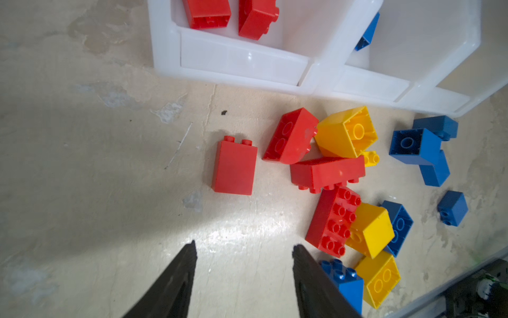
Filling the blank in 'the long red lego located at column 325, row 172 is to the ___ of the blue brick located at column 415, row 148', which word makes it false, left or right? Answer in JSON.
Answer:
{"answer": "right"}
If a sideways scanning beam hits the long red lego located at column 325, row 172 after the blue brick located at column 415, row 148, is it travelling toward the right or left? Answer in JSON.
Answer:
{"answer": "left"}
